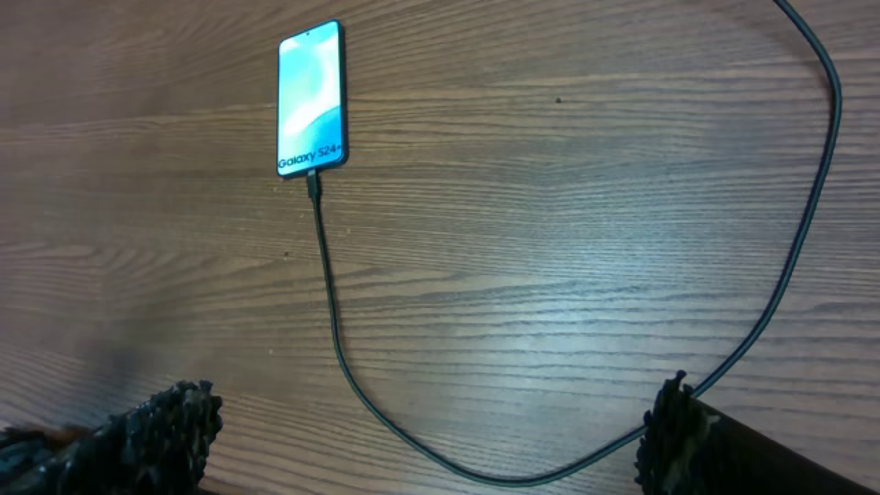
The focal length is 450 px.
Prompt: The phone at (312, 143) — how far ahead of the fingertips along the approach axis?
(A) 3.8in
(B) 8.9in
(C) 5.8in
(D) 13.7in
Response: D

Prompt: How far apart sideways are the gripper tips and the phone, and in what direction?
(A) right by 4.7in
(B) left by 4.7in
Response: B

